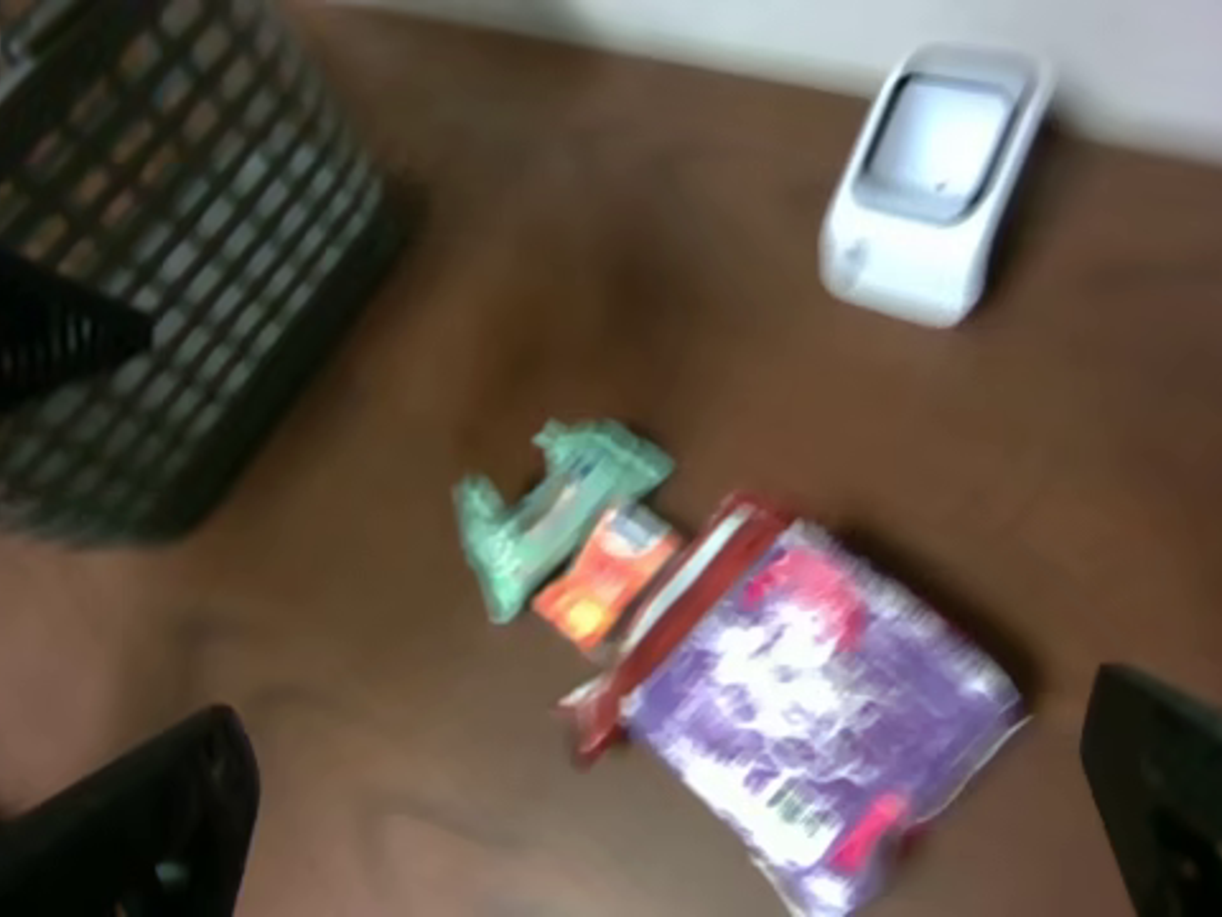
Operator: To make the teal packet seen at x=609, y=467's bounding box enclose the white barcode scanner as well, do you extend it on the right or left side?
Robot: Right
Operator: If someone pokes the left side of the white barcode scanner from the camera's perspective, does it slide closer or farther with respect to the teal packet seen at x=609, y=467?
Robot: Farther
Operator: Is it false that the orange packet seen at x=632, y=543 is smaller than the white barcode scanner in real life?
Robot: No
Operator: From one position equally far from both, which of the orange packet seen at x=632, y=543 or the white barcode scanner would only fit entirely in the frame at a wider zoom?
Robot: The white barcode scanner
